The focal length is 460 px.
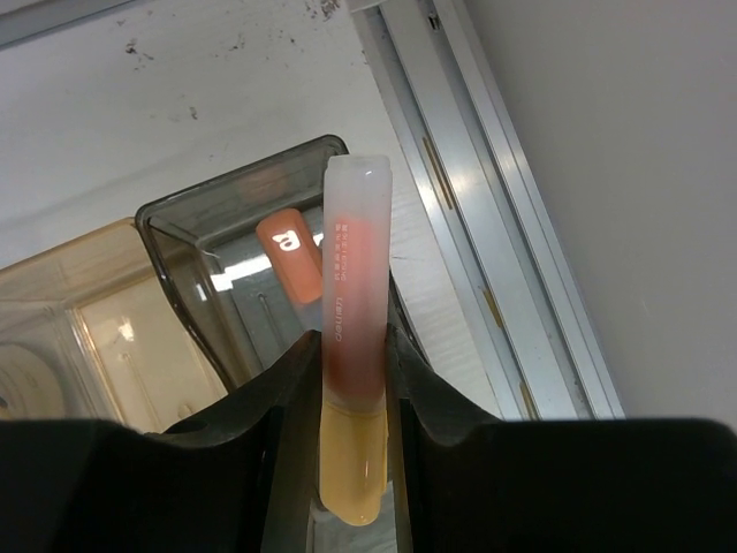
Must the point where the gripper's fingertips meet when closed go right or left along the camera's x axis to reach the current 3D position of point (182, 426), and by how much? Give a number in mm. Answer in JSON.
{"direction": "left", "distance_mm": 25}

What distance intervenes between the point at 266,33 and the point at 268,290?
0.441 ft

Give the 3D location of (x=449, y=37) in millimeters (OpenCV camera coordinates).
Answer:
(45, -140, 261)

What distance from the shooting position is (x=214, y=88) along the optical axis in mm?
233

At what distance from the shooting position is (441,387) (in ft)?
0.308

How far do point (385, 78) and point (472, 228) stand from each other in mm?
98

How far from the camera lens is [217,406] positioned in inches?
3.41

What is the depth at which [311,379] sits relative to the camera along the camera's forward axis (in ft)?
0.379

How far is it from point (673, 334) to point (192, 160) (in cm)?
26.0

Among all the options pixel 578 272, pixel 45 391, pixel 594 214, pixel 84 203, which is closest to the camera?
pixel 45 391

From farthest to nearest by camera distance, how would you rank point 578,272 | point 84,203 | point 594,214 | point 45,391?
point 578,272, point 594,214, point 84,203, point 45,391

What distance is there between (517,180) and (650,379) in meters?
0.135

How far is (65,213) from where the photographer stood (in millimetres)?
227

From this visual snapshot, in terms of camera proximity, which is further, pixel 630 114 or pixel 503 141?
pixel 503 141

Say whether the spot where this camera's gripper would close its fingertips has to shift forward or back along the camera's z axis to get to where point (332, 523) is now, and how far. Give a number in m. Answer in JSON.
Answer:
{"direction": "forward", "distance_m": 0.062}

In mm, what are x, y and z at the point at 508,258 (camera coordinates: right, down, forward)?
(78, -12, 258)

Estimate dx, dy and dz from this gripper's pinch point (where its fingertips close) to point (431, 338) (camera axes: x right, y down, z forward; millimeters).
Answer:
(36, 11, 87)

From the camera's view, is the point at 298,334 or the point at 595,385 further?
the point at 595,385

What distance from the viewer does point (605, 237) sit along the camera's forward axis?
9.75 inches

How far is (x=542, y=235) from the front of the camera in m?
0.261

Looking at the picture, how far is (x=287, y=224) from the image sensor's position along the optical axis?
0.661 ft

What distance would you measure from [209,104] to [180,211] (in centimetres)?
8.9

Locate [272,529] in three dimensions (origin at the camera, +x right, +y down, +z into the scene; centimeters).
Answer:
(-1.6, 4.0, 7.3)

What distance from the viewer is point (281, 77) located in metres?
0.235

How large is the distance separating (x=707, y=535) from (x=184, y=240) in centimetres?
20.6

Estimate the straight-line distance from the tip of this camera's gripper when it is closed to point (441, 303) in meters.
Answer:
0.098

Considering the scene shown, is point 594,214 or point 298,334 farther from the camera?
point 594,214
